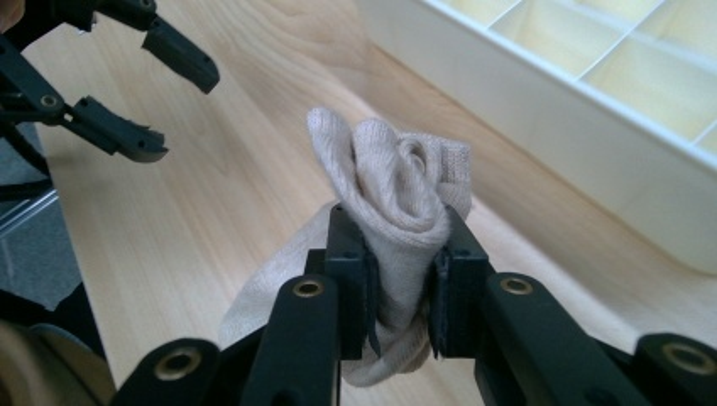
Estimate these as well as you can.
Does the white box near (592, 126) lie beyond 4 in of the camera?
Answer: Yep.
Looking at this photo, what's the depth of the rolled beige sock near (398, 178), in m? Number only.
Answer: 0.086
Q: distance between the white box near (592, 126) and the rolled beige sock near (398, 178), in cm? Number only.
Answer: 11.9
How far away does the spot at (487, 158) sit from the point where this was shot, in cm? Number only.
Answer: 22.8
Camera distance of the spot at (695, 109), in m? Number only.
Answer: 0.187
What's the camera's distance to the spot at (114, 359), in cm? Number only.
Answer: 22.8
